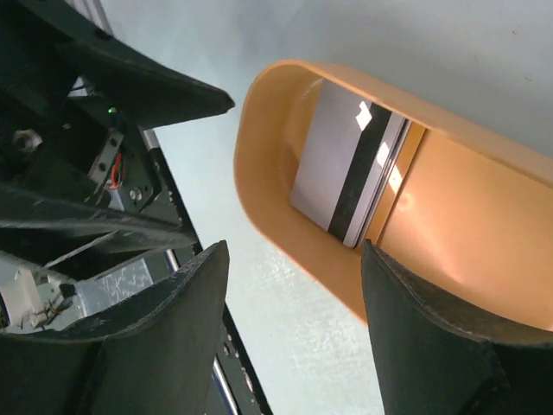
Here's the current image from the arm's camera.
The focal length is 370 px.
<question>Which of the spot at (60,226) and the spot at (215,148) is at the greater distance from the camera?</question>
<answer>the spot at (215,148)</answer>
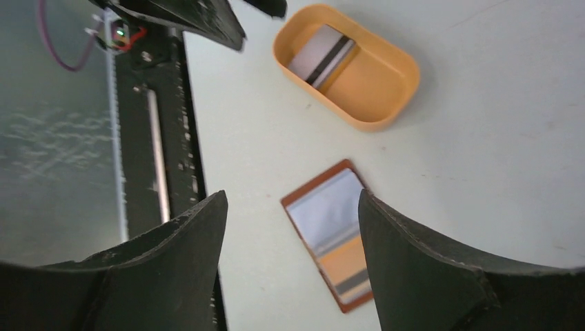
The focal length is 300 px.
<question>Which of the spot at (426,103) and the spot at (231,40) is at the greater distance from the camera?</question>
<answer>the spot at (426,103)</answer>
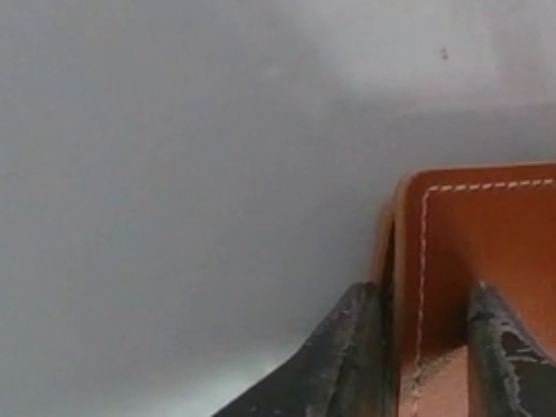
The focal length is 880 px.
<question>Which of the spot at (11,25) and the spot at (418,315) is at the greater distance from the camera?</question>
<answer>the spot at (418,315)</answer>
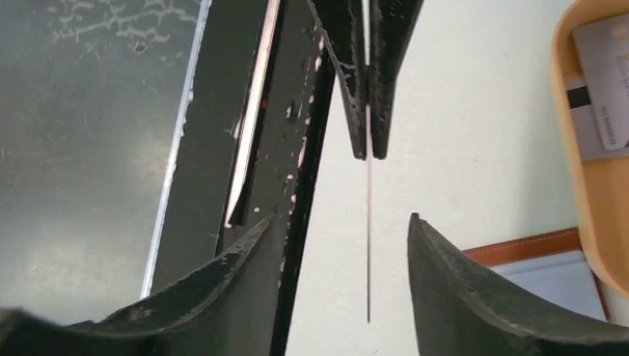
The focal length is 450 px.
<question>Which of the spot at (561,270) and the spot at (149,184) is at the greater distance from the camera?</question>
<answer>the spot at (149,184)</answer>
